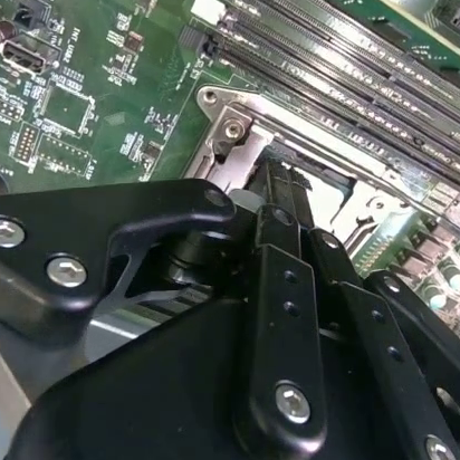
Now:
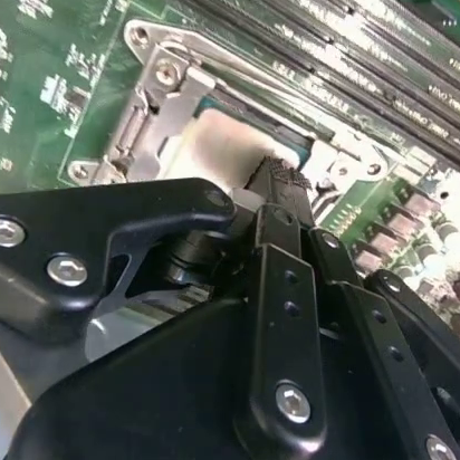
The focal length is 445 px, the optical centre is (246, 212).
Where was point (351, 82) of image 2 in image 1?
[386, 130]
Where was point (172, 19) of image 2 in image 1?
[237, 84]
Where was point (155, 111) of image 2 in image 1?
[221, 160]
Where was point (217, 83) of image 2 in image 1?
[275, 135]
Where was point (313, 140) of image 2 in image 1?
[354, 179]
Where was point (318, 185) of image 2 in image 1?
[358, 218]
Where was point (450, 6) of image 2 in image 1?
out of view
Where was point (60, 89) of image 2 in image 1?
[138, 143]
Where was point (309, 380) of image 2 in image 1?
on the gripper
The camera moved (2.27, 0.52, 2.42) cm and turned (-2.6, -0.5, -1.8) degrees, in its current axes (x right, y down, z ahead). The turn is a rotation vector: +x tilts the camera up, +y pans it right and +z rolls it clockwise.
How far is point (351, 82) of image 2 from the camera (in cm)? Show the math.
Same point in image 1: (386, 130)
Lens distortion: small
With the camera's turn undone = (386, 130) rotated by (2.6, 0.5, 1.8) degrees = (394, 113)
Parallax in x = 394 - 351 = 43 px
Pixels from centre = 394 - 246 = 148 px
Depth = (focal length × move right - pixels from centre × move ahead) / parallax = (445 × 2.27 - 148 × 2.42) / 43 = (1010.15 - 358.16) / 43 = 651.99 / 43 = 15.2 cm
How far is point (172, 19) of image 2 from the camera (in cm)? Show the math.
Same point in image 1: (237, 84)
Lens distortion: small
With the camera's turn undone = (237, 84) rotated by (2.6, 0.5, 1.8) degrees = (245, 62)
Parallax in x = 245 - 172 = 73 px
Pixels from centre = 245 - 246 = -1 px
Depth = (focal length × move right - pixels from centre × move ahead) / parallax = (445 × 2.27 - (-1) × 2.42) / 73 = (1010.15 - (-2.42)) / 73 = 1012.57 / 73 = 13.9 cm
